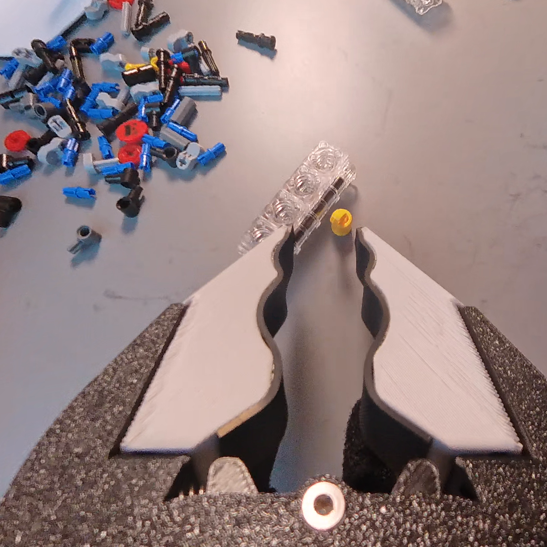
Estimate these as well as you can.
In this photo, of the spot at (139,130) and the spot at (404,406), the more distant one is the spot at (139,130).
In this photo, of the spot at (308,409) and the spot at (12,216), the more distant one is the spot at (12,216).
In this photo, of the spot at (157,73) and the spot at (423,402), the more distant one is the spot at (157,73).
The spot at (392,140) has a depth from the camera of nineteen centimetres.
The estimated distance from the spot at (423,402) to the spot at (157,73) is twenty-two centimetres.
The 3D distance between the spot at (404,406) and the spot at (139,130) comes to twenty centimetres.
